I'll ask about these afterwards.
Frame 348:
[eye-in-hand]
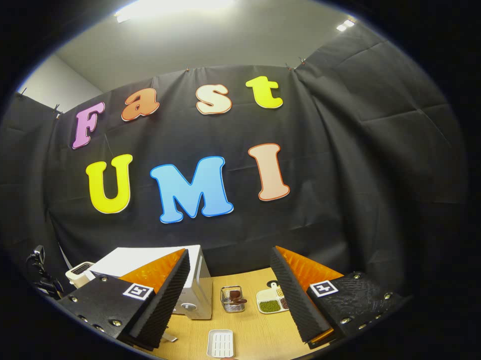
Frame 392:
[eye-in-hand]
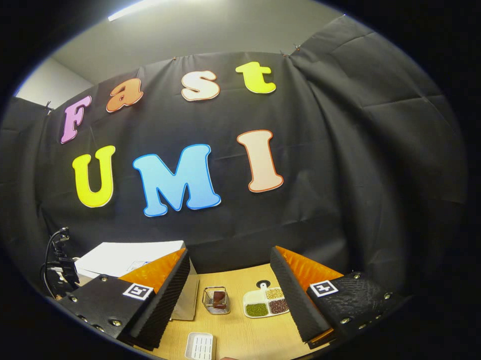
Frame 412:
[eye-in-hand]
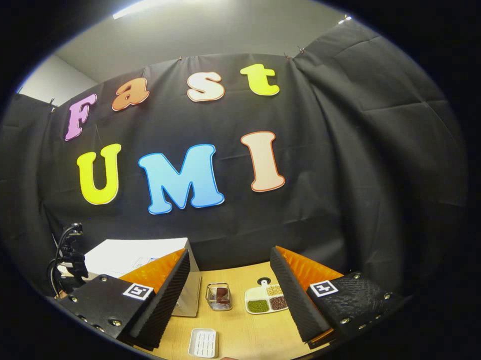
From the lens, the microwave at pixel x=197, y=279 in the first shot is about 367 mm away.
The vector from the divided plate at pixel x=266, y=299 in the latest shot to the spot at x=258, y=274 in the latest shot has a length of 171 mm.
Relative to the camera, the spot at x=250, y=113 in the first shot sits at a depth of 789 mm.
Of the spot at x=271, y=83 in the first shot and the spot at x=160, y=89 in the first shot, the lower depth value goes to the spot at x=160, y=89 in the first shot.
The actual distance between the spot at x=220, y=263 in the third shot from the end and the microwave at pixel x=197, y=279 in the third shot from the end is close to 339 mm.
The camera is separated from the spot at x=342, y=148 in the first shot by 698 mm.
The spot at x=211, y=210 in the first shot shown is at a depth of 718 mm.
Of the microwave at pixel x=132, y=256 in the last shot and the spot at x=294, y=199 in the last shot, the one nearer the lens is the microwave at pixel x=132, y=256 in the last shot.
